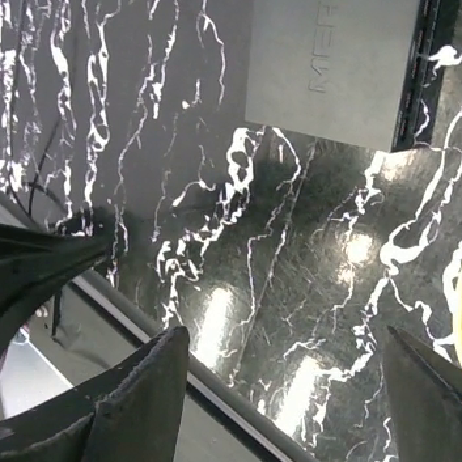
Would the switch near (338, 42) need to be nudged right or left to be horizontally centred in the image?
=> Left
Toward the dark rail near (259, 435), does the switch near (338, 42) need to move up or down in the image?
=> Down
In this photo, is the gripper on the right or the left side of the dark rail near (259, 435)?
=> Right
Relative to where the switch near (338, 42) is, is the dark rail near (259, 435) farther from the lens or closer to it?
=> Farther
